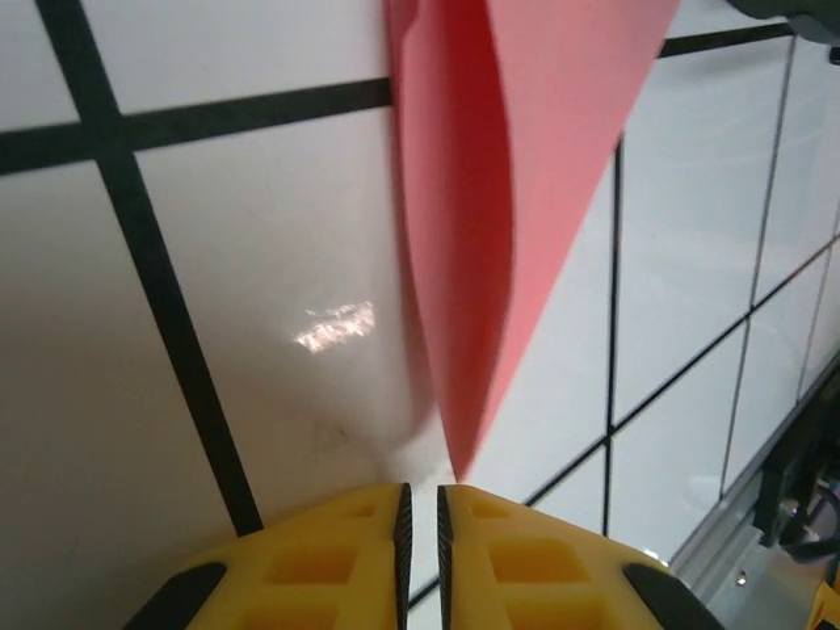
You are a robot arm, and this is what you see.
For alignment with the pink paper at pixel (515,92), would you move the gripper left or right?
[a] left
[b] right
b
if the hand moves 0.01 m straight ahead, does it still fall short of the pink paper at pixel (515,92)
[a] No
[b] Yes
b
